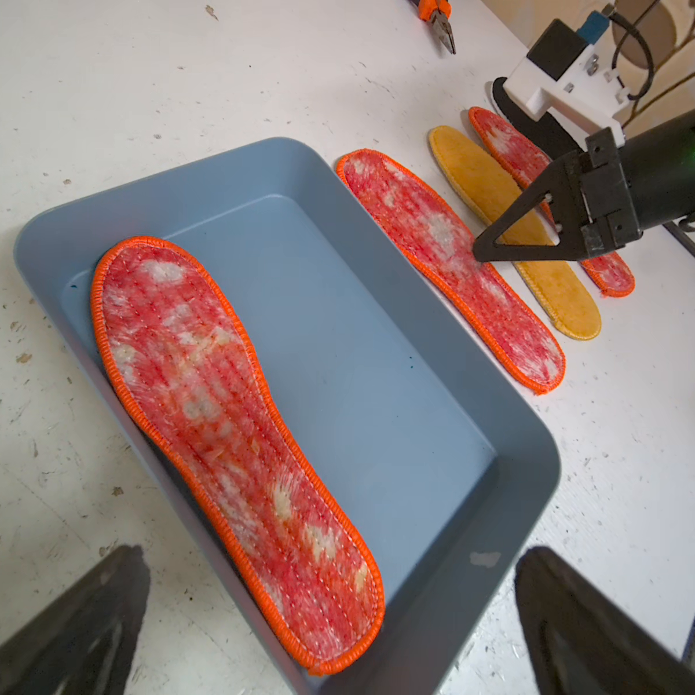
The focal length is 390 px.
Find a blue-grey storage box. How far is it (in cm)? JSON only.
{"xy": [441, 384], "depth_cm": 26.5}
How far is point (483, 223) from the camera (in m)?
0.359
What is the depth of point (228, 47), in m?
0.345
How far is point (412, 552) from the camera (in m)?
0.217
